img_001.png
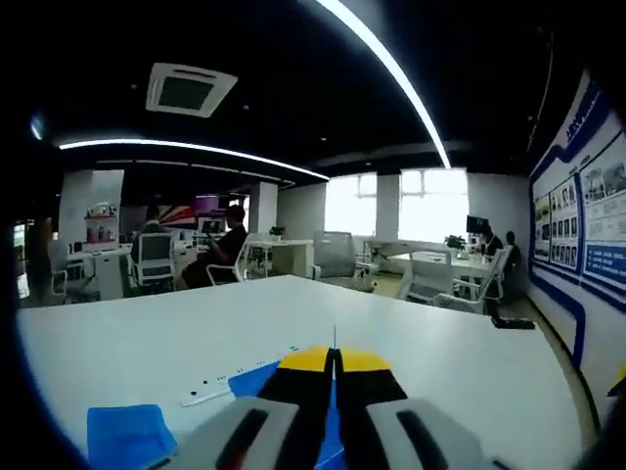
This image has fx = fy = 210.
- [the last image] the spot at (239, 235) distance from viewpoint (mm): 2000
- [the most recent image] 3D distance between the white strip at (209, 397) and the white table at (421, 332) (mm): 498
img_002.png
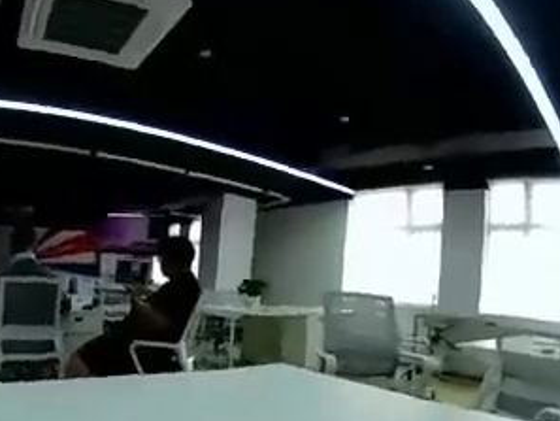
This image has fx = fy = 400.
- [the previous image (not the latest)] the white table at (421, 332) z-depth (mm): 477
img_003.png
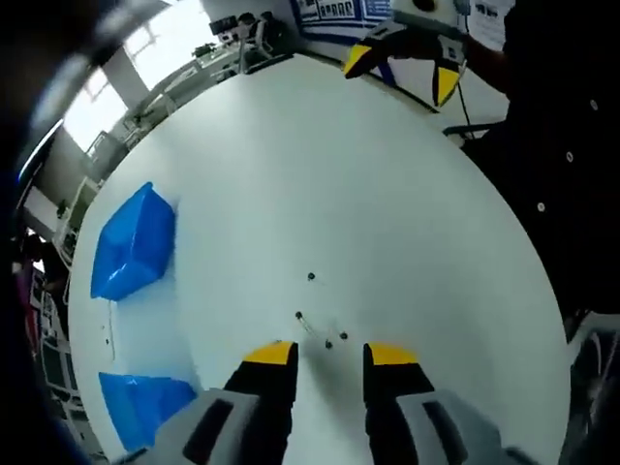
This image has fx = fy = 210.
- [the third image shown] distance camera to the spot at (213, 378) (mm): 135
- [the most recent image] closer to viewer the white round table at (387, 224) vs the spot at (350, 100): white round table at (387, 224)
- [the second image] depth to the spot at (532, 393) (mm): 1485
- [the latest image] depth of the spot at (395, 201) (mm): 171
